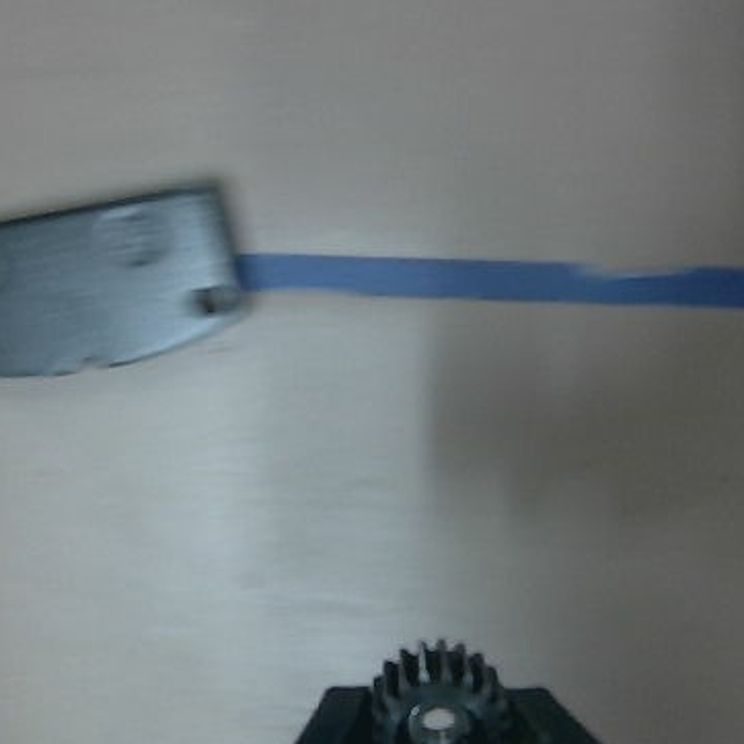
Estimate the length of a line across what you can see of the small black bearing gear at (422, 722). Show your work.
True size ≈ 2.0 cm
Opposite edges: (375, 725), (509, 718)
Size in pixels = sqrt((509 - 375)^2 + (725 - 718)^2) = 134 px
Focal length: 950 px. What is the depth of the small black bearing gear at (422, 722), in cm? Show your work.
Depth = focal length * true size / size in pixels = 950 * 2.0 / 134 = 14.2 cm
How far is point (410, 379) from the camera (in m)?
0.25
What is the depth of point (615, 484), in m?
0.25
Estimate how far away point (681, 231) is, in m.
0.23
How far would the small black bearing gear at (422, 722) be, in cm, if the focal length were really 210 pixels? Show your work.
Depth = focal length * true size / size in pixels = 210 * 2.0 / 134 = 3.1 cm
